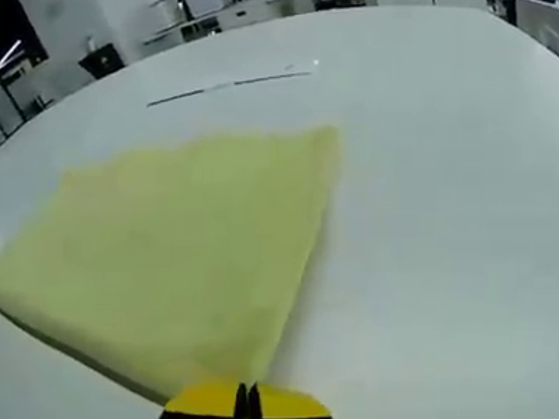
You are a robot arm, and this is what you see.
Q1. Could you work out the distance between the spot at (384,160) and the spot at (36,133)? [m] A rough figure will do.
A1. approx 1.18 m

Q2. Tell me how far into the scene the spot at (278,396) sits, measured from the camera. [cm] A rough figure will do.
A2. 9 cm.

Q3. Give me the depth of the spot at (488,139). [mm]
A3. That's 205 mm.

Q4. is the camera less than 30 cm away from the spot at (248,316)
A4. yes

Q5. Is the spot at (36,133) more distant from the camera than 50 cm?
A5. yes

